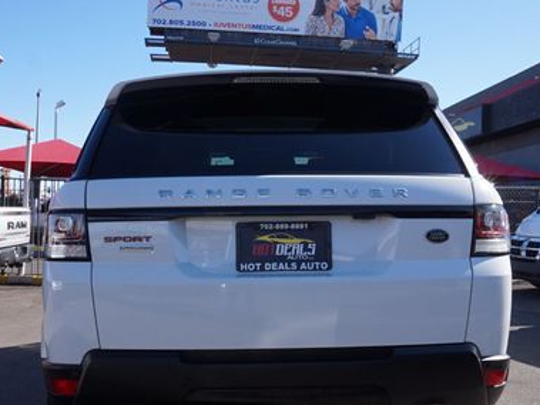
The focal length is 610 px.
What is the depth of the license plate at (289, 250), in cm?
198.0
